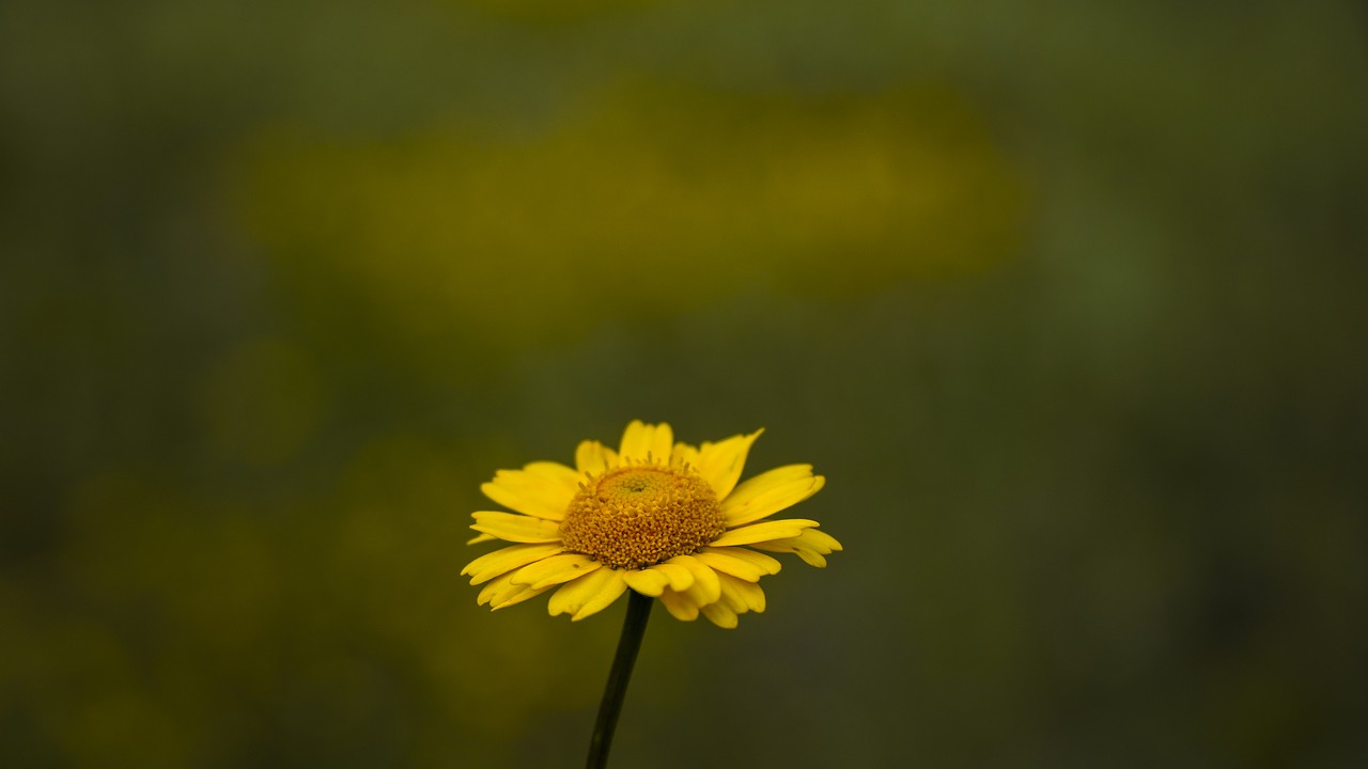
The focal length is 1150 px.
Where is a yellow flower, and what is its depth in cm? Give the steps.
Pixel: (644, 527)
Edges: (472, 540), (814, 521)
Size in the image = √((814 − 472)² + (540 − 521)²) = 343 px
Real size ≈ 3.2 cm
Distance from the camera = focal length × real size ÷ size in the image = 1150 × 3.2 ÷ 343 = 10.7 cm
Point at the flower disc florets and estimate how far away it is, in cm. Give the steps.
Pixel: (641, 516)
Edges: (561, 526), (719, 506)
Size in the image = √((719 − 561)² + (526 − 506)²) = 159 px
Real size ≈ 1.5 cm
Distance from the camera = focal length × real size ÷ size in the image = 1150 × 1.5 ÷ 159 = 10.8 cm
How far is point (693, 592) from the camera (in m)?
0.097
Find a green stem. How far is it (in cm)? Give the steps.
Pixel: (620, 676)
Edges: (594, 768), (641, 595)
Size in the image = √((641 − 594)² + (768 − 595)²) = 179 px
Real size ≈ 1.5 cm
Distance from the camera = focal length × real size ÷ size in the image = 1150 × 1.5 ÷ 179 = 9.6 cm
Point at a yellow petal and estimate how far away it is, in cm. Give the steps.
Pixel: (771, 495)
Edges: (723, 514), (819, 475)
Size in the image = √((819 − 723)² + (514 − 475)²) = 104 px
Real size ≈ 1.0 cm
Distance from the camera = focal length × real size ÷ size in the image = 1150 × 1.0 ÷ 104 = 11.1 cm
